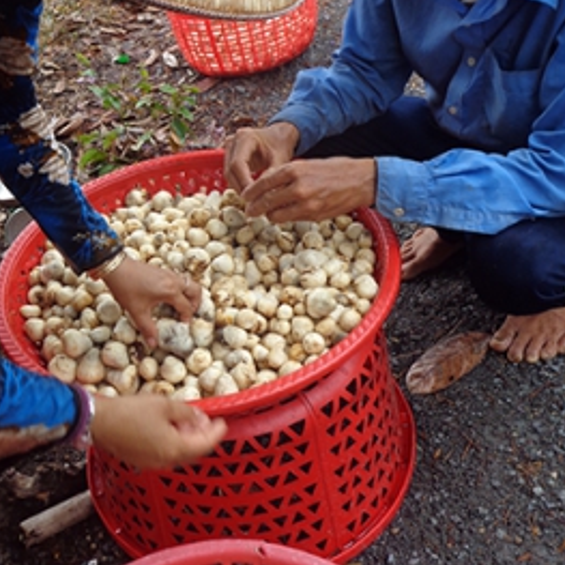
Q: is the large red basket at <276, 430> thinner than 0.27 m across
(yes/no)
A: no
